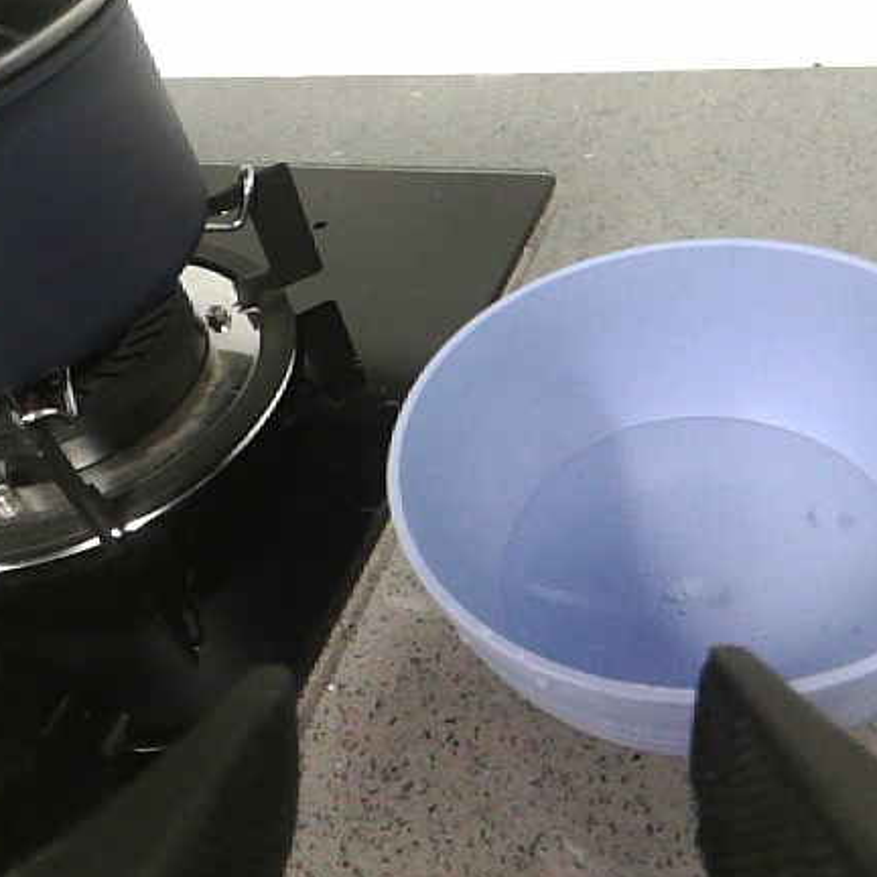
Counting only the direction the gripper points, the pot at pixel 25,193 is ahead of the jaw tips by 18.1cm.
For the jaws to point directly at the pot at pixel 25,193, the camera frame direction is up.
